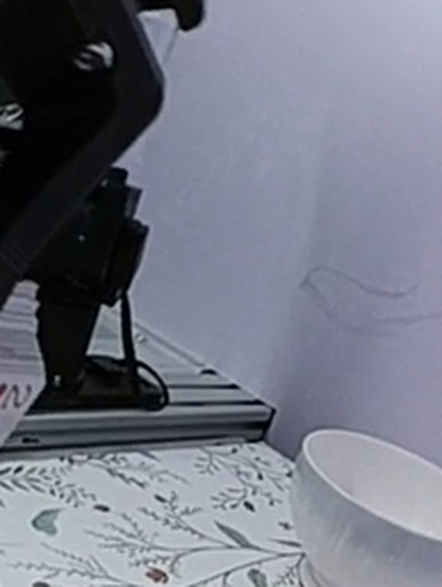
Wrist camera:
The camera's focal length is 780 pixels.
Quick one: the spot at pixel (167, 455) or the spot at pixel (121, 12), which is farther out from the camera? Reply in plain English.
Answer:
Out of the spot at pixel (121, 12) and the spot at pixel (167, 455), the one further from the camera is the spot at pixel (167, 455).
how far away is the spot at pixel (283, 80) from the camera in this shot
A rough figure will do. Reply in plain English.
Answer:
The estimated depth of the spot at pixel (283, 80) from the camera is 68 cm.
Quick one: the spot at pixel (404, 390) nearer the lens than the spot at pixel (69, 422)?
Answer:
no
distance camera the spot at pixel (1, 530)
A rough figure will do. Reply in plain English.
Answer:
From the look of it, the spot at pixel (1, 530) is 33 cm from the camera.
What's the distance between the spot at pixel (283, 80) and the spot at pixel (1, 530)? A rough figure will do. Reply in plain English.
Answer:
The estimated distance from the spot at pixel (1, 530) to the spot at pixel (283, 80) is 49 cm.
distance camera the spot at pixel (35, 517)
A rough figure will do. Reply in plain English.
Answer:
The spot at pixel (35, 517) sits 35 cm from the camera.
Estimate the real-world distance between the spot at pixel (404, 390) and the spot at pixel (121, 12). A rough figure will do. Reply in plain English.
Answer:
The spot at pixel (121, 12) lies at a distance from the spot at pixel (404, 390) of about 49 cm.
